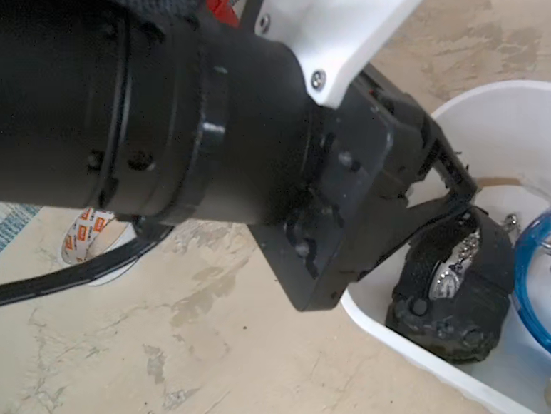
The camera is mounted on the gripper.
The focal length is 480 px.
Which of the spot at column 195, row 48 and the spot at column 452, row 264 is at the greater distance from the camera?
the spot at column 452, row 264
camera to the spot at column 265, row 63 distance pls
14.8 cm
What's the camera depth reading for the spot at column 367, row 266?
16.0 cm
